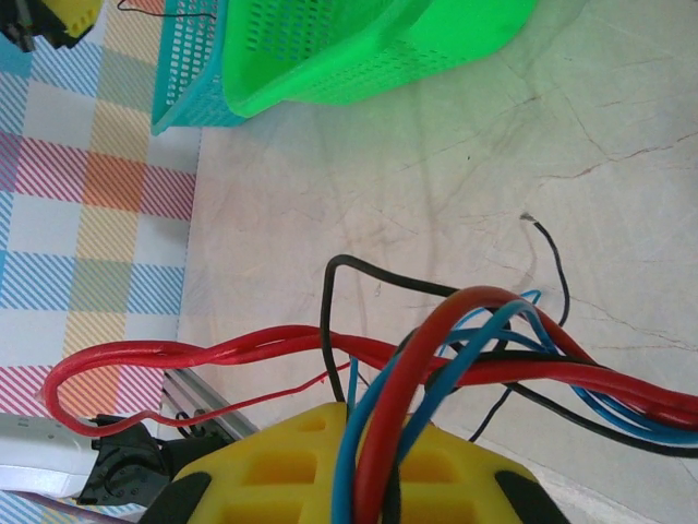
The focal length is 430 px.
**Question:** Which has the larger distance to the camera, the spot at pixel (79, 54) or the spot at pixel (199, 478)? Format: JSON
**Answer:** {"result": "spot at pixel (79, 54)"}

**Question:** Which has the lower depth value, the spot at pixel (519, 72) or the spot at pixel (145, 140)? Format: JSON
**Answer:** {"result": "spot at pixel (519, 72)"}

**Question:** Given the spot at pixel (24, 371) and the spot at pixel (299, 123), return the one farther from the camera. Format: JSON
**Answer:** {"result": "spot at pixel (24, 371)"}

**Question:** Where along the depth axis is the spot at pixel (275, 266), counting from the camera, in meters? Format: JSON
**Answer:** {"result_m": 0.457}

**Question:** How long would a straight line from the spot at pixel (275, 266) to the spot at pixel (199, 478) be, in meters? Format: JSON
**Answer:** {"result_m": 0.398}

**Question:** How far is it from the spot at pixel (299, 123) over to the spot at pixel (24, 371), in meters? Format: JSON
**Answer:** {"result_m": 0.583}

